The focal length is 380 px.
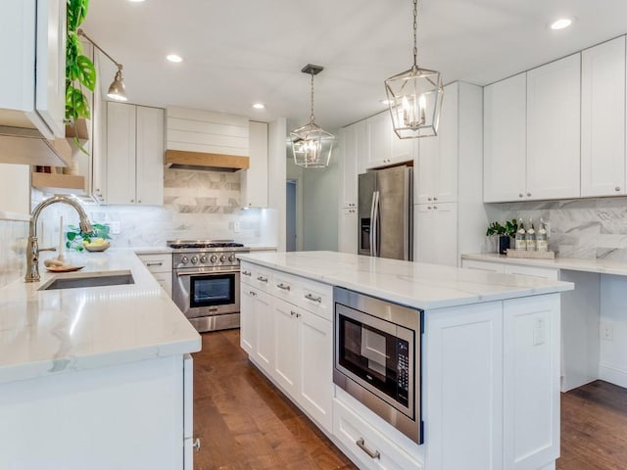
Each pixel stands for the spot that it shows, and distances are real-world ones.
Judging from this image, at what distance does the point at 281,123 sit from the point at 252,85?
114cm

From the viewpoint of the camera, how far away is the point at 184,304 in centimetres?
423

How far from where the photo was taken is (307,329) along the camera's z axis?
222cm

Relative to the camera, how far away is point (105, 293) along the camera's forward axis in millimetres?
1491

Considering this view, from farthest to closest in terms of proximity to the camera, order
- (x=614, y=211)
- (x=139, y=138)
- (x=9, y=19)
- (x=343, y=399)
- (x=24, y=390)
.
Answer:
(x=139, y=138) > (x=614, y=211) > (x=343, y=399) > (x=24, y=390) > (x=9, y=19)

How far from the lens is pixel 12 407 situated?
75 centimetres

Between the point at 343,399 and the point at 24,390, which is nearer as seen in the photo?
the point at 24,390

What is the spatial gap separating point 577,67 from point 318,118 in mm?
2752

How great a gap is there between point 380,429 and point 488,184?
2824 millimetres

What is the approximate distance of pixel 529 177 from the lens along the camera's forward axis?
3344 mm

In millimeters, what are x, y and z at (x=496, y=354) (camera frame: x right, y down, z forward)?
(754, 495, 1573)

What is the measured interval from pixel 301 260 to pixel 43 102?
7.15ft

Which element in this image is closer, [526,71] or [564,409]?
[564,409]

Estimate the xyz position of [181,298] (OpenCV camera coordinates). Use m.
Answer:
(-1.46, 0.70, 4.21)

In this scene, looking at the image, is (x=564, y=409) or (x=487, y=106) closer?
(x=564, y=409)

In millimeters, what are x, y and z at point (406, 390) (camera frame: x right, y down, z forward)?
(365, 612, 1502)

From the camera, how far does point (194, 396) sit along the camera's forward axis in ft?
8.84

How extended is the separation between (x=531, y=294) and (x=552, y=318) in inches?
9.3

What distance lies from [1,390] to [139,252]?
3.51 m

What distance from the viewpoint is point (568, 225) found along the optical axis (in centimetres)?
334

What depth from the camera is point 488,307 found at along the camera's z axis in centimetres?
154

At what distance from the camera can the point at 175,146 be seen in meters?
4.34

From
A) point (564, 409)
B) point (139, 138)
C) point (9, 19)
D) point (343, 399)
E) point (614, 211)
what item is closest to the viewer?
point (9, 19)
